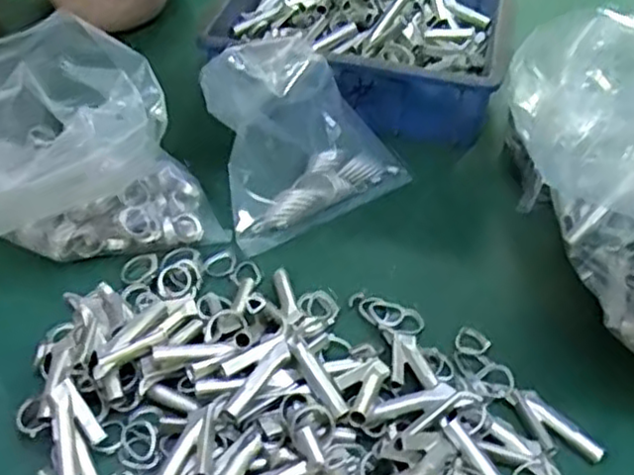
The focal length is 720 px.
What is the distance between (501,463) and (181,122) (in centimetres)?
37.7

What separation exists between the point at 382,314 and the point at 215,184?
0.162 m

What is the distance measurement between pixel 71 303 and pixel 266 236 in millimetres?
136

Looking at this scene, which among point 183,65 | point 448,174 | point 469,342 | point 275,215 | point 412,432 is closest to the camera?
point 412,432

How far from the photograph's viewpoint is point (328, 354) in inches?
16.99

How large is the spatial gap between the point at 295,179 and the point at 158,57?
6.64 inches

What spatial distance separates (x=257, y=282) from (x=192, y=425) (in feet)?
0.391

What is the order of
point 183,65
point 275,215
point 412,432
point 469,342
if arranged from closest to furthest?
1. point 412,432
2. point 469,342
3. point 275,215
4. point 183,65

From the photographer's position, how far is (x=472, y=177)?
554 millimetres

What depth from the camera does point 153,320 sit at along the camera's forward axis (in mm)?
427

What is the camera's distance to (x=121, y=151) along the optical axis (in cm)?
43.6

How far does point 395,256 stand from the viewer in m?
0.509

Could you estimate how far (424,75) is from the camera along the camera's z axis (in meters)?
0.547

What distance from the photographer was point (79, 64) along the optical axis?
499 millimetres

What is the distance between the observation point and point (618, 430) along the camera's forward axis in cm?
40.6

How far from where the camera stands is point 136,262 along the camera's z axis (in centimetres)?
48.1

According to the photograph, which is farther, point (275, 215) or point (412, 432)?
point (275, 215)

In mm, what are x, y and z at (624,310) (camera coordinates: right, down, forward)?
(161, 38, 376)

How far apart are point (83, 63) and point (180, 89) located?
0.392 ft

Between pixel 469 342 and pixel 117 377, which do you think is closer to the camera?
pixel 117 377

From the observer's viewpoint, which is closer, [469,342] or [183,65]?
[469,342]

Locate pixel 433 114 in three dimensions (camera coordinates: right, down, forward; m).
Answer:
(0.091, -0.096, 0.560)

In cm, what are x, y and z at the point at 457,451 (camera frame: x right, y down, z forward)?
(7.4, 11.4, 38.0)
